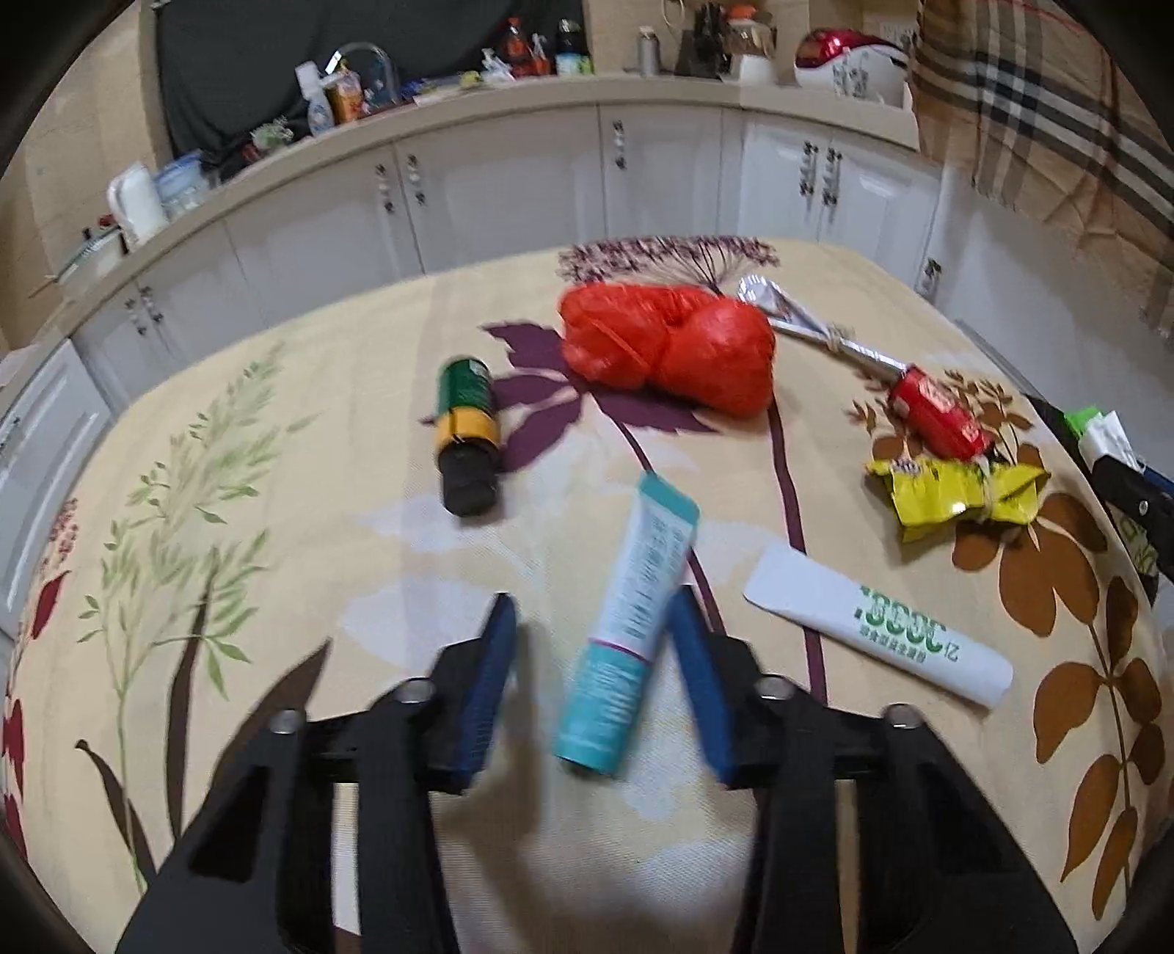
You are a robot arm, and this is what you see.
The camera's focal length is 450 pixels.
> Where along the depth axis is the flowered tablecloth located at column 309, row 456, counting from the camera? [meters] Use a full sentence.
The z-distance from the camera to the flowered tablecloth located at column 309, row 456 is 0.183 meters.
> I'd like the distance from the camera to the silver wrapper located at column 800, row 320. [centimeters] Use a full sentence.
The silver wrapper located at column 800, row 320 appears at a camera distance of 20.9 centimeters.
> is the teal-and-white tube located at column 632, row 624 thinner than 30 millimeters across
yes
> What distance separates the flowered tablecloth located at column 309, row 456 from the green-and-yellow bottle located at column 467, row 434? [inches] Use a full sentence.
The distance of the flowered tablecloth located at column 309, row 456 from the green-and-yellow bottle located at column 467, row 434 is about 3.8 inches.
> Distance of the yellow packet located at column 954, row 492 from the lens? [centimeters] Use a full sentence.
The z-distance from the camera to the yellow packet located at column 954, row 492 is 12.3 centimeters.
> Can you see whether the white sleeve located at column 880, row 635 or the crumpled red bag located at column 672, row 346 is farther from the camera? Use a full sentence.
Of the white sleeve located at column 880, row 635 and the crumpled red bag located at column 672, row 346, the one sitting further away is the crumpled red bag.
